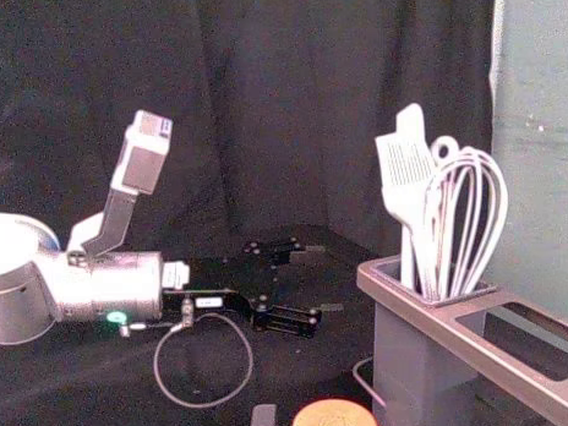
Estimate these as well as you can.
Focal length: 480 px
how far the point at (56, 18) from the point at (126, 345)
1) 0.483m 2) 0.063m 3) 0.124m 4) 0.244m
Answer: 1)
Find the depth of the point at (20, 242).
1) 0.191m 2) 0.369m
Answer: 2)
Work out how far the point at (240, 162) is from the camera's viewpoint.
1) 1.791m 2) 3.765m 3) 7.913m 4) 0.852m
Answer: 4)
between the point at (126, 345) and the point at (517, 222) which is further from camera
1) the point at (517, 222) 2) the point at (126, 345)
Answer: 1)
